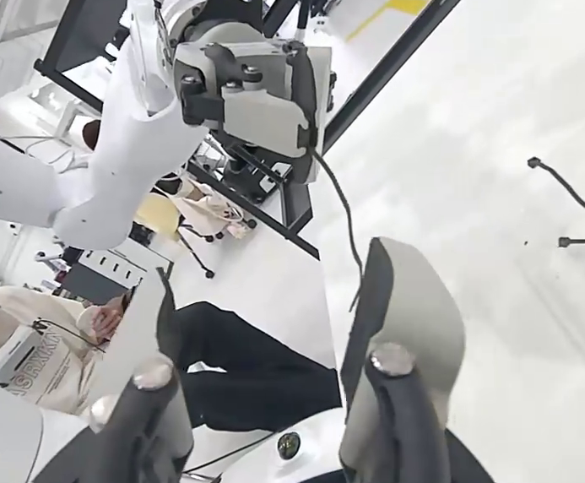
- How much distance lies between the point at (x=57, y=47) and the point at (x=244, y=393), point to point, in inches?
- The segment joining the point at (x=57, y=47) and the point at (x=244, y=393) has a length of 29.5 inches.
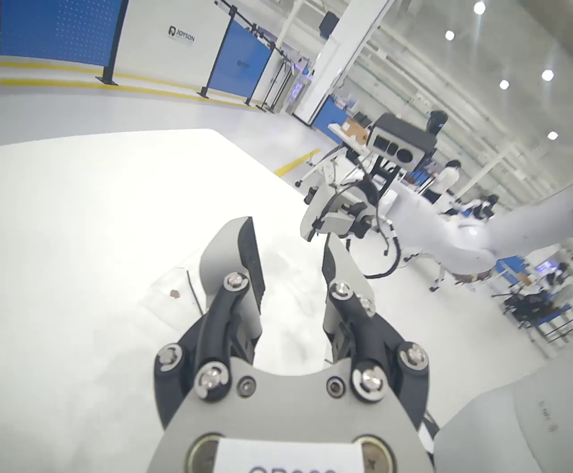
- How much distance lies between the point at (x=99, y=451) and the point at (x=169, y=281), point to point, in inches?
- The segment joining the point at (x=99, y=451) and the point at (x=169, y=281) has a length of 7.1 inches.
